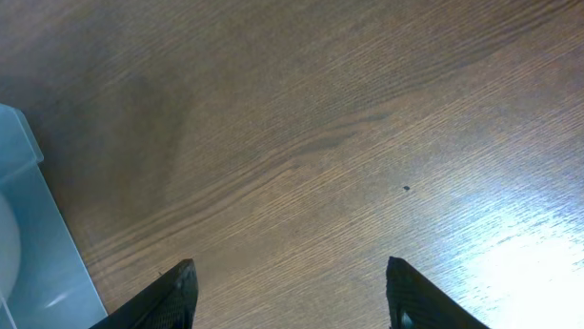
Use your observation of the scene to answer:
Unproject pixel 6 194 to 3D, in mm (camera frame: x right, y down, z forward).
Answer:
(-321, 33, 337)

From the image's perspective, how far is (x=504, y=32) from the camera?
0.29 m

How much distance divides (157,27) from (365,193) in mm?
278

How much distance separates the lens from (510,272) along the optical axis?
28.0 centimetres

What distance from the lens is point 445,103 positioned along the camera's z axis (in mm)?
292

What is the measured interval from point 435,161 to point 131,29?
0.34 metres

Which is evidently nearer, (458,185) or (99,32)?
(458,185)

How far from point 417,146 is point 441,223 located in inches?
2.93

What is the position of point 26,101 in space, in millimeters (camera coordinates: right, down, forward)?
(-302, -71, 340)

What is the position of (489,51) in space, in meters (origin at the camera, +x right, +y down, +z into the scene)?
(0.184, -0.105, 0.289)

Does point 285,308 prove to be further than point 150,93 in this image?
No

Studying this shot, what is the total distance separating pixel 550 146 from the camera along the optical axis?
0.921ft

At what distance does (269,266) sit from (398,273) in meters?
0.23

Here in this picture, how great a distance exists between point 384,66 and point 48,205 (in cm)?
38.5

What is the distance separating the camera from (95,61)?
0.33m

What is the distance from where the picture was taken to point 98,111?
0.33 meters

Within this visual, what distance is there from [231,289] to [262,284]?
0.103ft

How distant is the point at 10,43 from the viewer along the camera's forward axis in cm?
34.6

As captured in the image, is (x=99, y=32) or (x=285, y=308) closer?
(x=285, y=308)

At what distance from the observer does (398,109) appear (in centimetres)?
29.6

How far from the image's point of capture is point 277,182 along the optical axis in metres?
0.30
